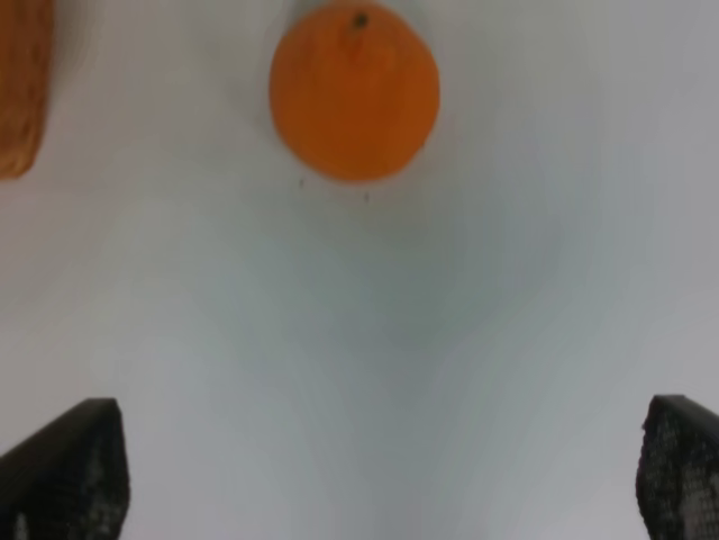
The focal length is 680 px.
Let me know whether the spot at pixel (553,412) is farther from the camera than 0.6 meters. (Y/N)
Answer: N
